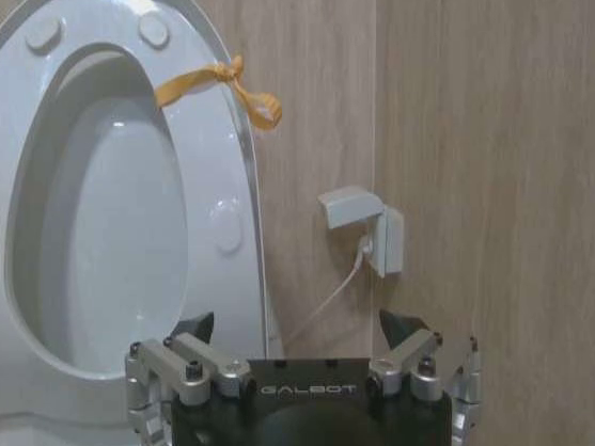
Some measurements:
Q: what's the real distance the spot at (x=137, y=48) to the spot at (x=84, y=214)
(Unit: m)
A: 0.179
Q: From the camera, how far is the spot at (x=104, y=327)? (Unit: m)
A: 0.445
Q: Distance of the spot at (x=137, y=48) from the lens? (Unit: m)
A: 0.410
Q: What's the camera depth reading for the spot at (x=371, y=299)? (Unit: m)
A: 0.782
